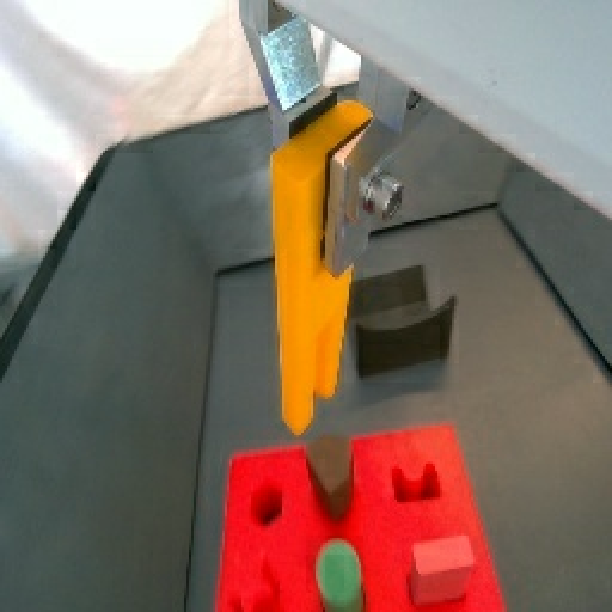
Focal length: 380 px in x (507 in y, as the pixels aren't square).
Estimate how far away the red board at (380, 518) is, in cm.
34.3
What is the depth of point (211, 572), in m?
0.38
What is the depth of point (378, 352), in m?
0.47
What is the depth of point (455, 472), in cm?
34.8
